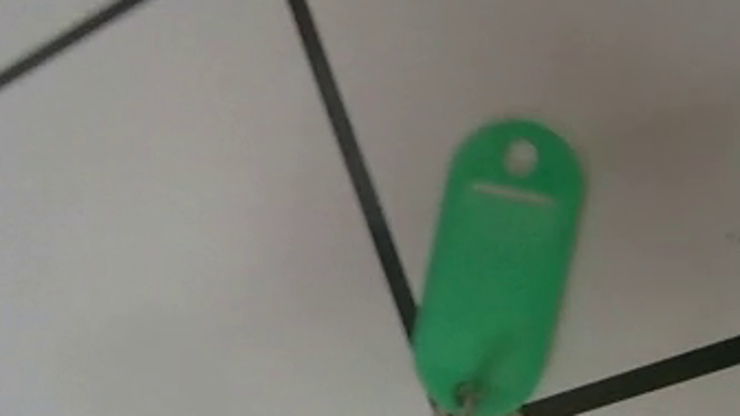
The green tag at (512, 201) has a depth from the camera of 5.5 inches.
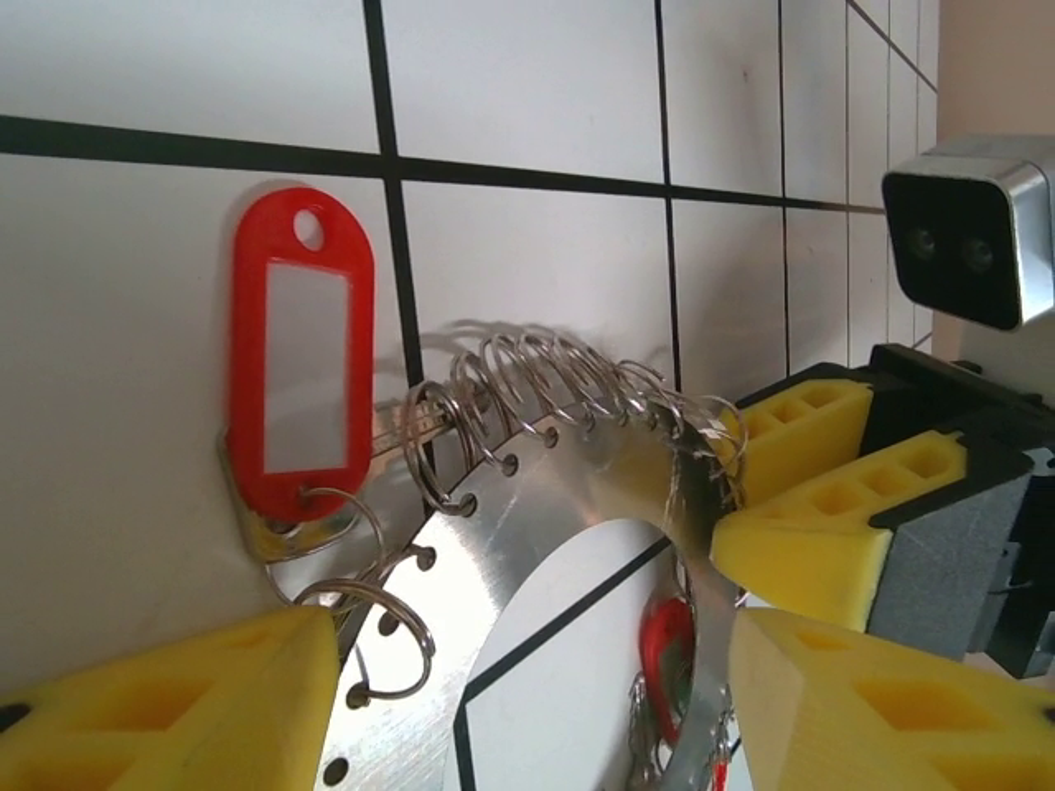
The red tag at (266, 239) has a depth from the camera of 3.6 inches.
